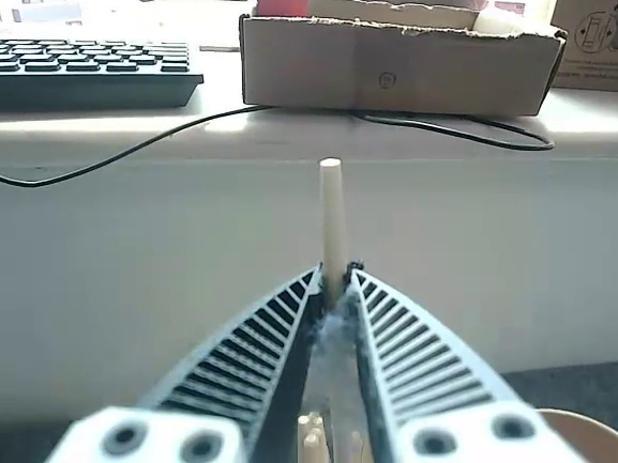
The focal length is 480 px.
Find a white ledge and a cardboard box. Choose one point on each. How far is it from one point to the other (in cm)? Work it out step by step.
White ledge: at (344, 143), depth ≈ 28.8 cm
Cardboard box: at (397, 62), depth ≈ 27.1 cm
Offset in the image plane ≈ 5.3 cm
Depth offset = 28.8 − 27.1 = 1.7 cm
Distance = √(offset in the image plane² + depth offset²) = √(5.3² + 1.7²) = 5.6 cm
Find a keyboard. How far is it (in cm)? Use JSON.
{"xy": [96, 56], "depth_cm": 28.3}
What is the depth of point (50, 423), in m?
0.393
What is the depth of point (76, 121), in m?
0.253
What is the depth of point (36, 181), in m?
0.241
